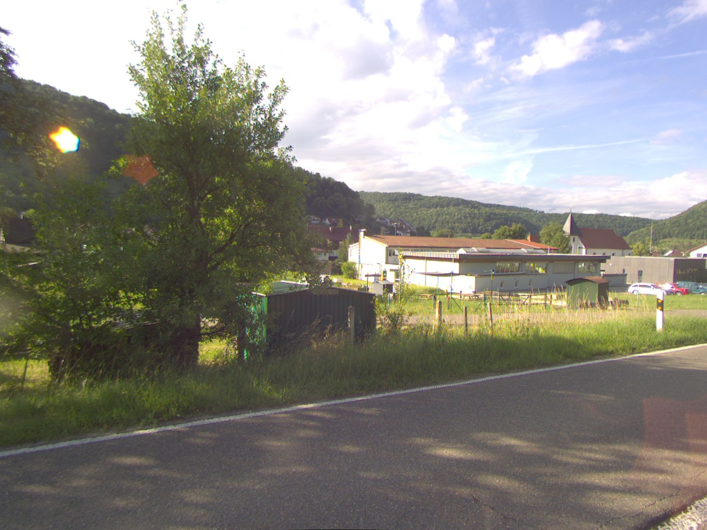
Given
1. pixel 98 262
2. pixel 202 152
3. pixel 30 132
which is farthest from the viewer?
pixel 30 132

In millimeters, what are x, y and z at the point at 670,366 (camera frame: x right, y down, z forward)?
(4992, 1536, 6992)

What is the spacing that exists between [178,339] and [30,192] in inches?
111

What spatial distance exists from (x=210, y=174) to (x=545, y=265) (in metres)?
68.4

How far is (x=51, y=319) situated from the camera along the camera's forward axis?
234 inches

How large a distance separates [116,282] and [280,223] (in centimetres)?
233

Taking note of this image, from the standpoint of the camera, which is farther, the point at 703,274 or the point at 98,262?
the point at 703,274

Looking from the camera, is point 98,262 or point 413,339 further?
point 413,339

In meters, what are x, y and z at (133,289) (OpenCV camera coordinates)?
(-2.87, 0.30, 5.57)

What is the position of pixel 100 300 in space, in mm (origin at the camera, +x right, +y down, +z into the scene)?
(-3784, 503, 6373)

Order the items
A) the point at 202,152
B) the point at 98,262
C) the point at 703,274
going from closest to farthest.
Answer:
the point at 98,262 → the point at 202,152 → the point at 703,274

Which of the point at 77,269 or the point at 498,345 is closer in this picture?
the point at 77,269

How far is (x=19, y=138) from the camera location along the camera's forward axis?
8.12 m

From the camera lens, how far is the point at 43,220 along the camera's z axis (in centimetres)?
646

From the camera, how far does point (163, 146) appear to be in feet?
20.2

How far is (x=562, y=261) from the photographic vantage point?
68826mm

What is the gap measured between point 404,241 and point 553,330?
66.5 metres

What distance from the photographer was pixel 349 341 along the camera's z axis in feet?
27.8

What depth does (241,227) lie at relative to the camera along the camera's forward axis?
7.16 metres

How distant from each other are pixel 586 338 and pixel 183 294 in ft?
24.2

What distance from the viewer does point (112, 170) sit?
20.8 ft

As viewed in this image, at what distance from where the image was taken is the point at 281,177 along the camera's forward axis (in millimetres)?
7247

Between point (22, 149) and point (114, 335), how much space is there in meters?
3.78
